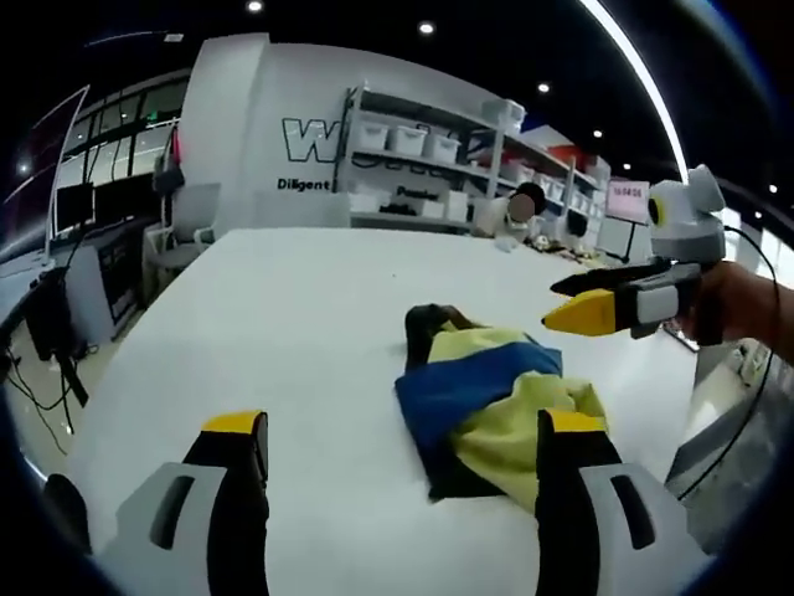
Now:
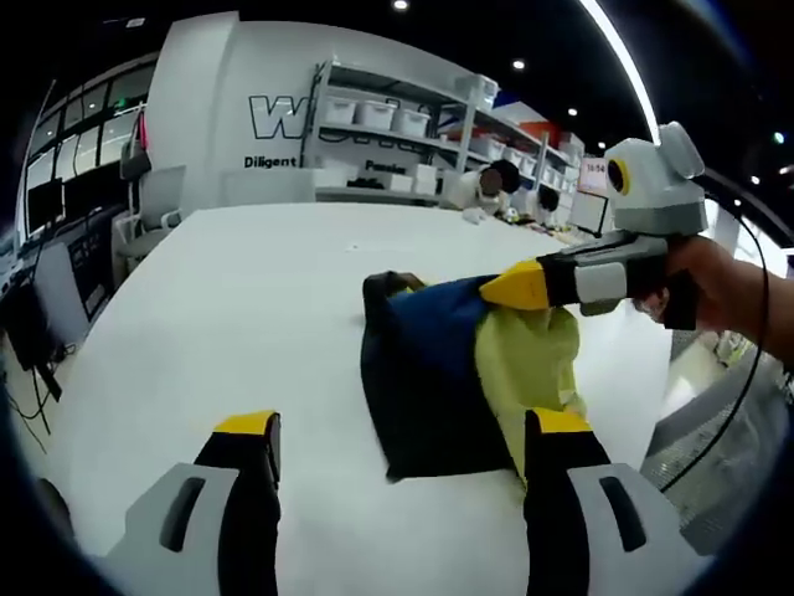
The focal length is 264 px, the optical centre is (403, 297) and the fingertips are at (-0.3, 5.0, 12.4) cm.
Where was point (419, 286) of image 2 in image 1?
[461, 318]
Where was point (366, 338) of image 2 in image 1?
[408, 367]
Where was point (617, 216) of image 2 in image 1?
[654, 245]
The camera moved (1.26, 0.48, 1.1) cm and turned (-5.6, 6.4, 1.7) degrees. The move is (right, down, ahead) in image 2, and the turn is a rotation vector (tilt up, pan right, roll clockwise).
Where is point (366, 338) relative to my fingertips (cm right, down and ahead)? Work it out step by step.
In image 1: (408, 367)
Lens distortion: small
Without the rotation = (408, 367) rotated by (5.6, -6.4, -1.7) degrees = (380, 340)
Disparity in x = 380 - 366 = 14 px
Pixels from centre = 380 - 403 = -23 px
Depth = (focal length * move right - pixels from centre * move ahead) / disparity = (264 * 1.26 - (-23) * 1.1) / 14 = (332.64 - (-25.3)) / 14 = 357.94 / 14 = 25.6 cm
Right of the camera = (x - centre x) * depth / focal length = (366 - 403) * 25.6 / 264 = -3.6 cm
Down from the camera = (y - centre y) * depth / focal length = (338 - 297) * 25.6 / 264 = 4.0 cm
Offset = (right, down, depth) - fingertips = (-3.6, 4.0, 25.6) - (-0.3, 5.0, 12.4) = (-3.3, -1.0, 13.2) cm
Between the fingers? no
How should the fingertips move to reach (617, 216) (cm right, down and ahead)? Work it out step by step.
In image 1: (654, 245)
Lens distortion: too large to triangulate
Depth by eye ≈ 14.6 cm
Right of the camera ≈ 16.5 cm
Down from the camera ≈ -6.2 cm
Offset = (right, down, depth) - fingertips = (16.5, -6.2, 14.6) - (-0.3, 5.0, 12.4) = (16.8, -11.2, 2.2) cm
Between the fingers? no
